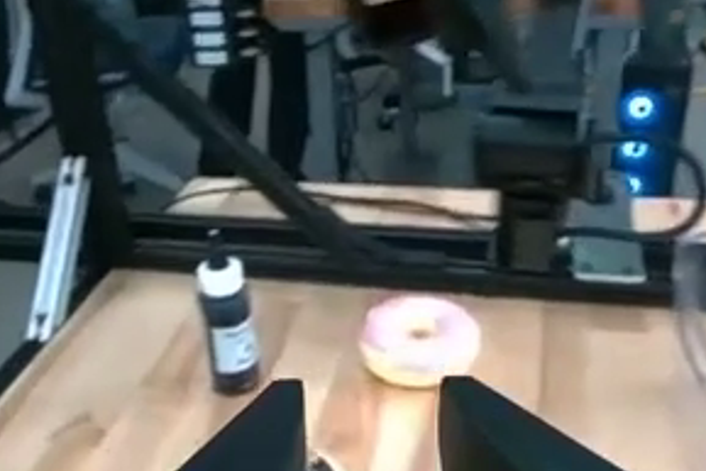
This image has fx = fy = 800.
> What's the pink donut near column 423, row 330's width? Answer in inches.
Somewhere near 3.2 inches.
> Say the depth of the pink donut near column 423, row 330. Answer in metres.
Around 0.554 metres.
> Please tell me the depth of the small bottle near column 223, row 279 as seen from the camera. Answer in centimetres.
Roughly 50.6 centimetres.
